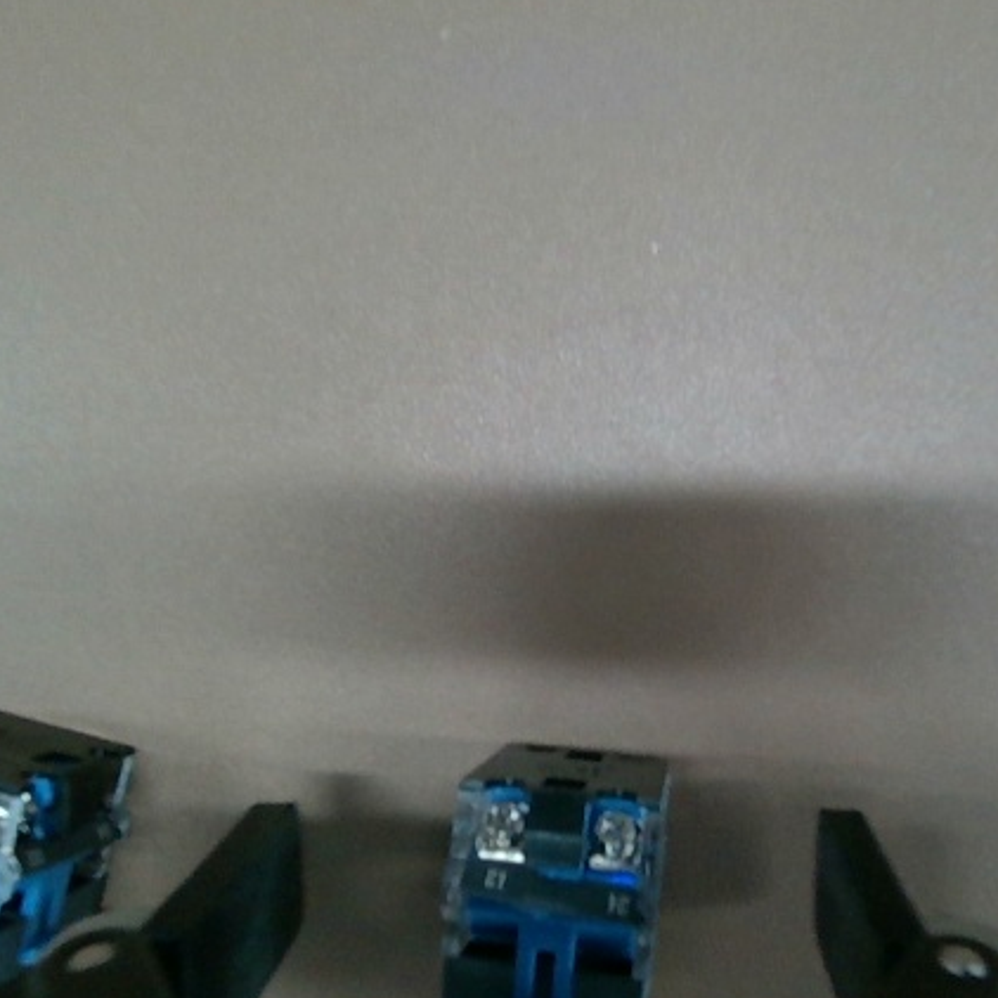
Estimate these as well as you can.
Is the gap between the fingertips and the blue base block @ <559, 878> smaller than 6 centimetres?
Yes

